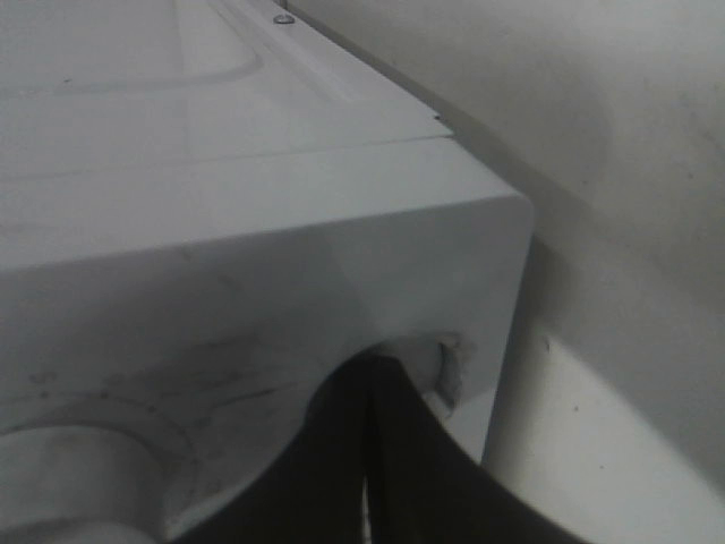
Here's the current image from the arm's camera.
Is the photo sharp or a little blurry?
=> The photo is a little blurry.
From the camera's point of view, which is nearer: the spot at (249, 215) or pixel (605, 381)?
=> spot at (249, 215)
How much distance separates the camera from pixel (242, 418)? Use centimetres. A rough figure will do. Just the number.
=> 11
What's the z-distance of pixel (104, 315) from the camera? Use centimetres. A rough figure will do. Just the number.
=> 9
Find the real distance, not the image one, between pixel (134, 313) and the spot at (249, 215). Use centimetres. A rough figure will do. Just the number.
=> 2
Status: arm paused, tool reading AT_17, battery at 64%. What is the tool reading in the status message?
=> The tool reading is AT_17.
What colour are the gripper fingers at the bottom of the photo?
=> Black
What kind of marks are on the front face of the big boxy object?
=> Faint dark smudges
